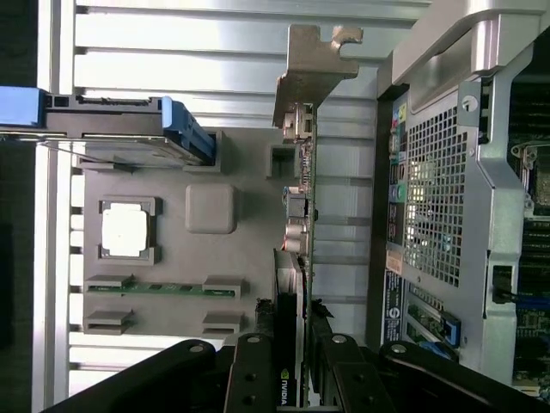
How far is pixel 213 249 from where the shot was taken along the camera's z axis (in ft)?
1.099

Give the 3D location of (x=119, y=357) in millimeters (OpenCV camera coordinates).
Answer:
(-159, 150, 343)

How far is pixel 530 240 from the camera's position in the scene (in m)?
0.320

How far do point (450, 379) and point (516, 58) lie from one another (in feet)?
0.589

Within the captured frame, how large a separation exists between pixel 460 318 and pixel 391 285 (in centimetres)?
13.0

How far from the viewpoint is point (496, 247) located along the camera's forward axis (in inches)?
6.72

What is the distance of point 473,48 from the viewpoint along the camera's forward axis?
18.1 centimetres

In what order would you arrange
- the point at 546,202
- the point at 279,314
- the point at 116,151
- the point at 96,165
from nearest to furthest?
the point at 279,314, the point at 116,151, the point at 96,165, the point at 546,202

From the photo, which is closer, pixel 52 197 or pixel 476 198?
pixel 476 198

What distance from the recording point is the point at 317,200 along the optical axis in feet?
1.116

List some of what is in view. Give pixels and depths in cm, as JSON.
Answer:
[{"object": "small green logo", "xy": [284, 374], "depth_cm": 13.0}, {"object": "silvery bracket", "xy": [310, 60], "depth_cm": 10.5}]

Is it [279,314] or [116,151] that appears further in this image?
[116,151]

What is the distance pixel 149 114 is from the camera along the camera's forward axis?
0.598 ft

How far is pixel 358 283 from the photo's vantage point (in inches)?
13.40

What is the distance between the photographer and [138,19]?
335 mm

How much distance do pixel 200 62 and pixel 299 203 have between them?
25.1 cm

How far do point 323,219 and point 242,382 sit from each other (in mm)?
267

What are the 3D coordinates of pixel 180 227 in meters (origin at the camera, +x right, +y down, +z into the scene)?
(-0.093, 0.017, 0.334)
